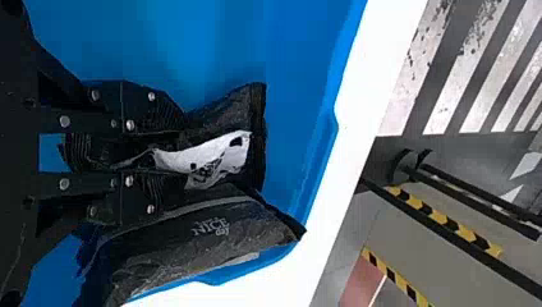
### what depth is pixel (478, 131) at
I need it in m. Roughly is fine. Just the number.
2.7

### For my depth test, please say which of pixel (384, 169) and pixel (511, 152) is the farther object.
pixel (511, 152)

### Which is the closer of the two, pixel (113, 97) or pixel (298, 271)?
pixel (113, 97)

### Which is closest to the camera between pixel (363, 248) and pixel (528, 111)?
pixel (363, 248)

